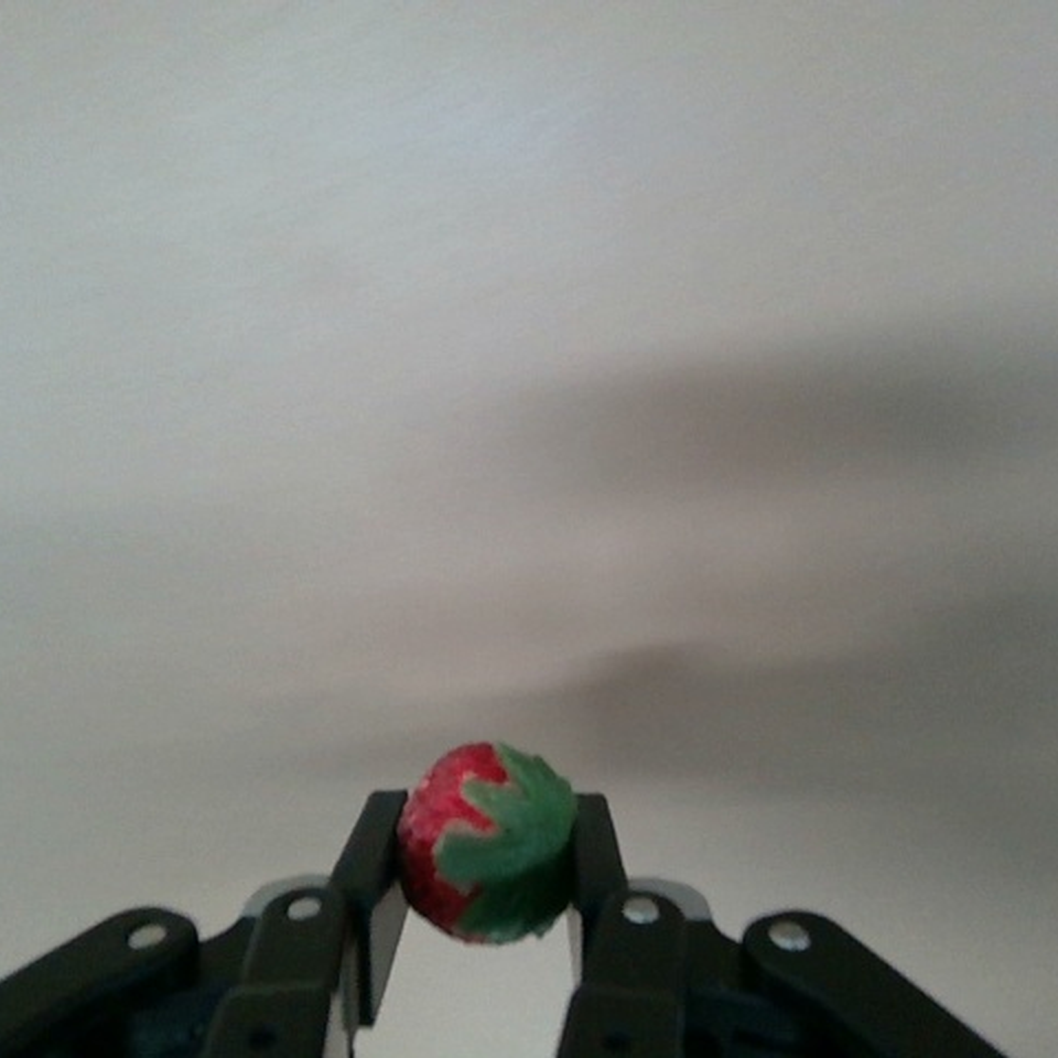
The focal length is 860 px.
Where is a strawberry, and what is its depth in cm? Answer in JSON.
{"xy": [488, 816], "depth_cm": 13.2}
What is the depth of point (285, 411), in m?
0.204
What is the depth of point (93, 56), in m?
0.187
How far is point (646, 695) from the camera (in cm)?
21.3
